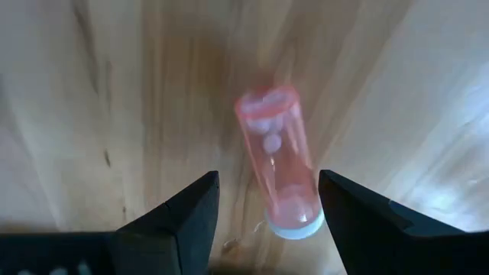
State the distance between the gripper fingertips and the pink medicine bottle seen at (269, 114). [mm] Roughly is fine.
Answer: About 30 mm
Along the viewing direction, how far away is the white cap seen at (298, 233) in mm? Roughly is fine.
Answer: About 117 mm
Operator question: how far should I jog the arm left/right and up/down to center on the white cap seen at (298, 233) in mm? Roughly is fine.
Answer: Right 13 mm; down 28 mm
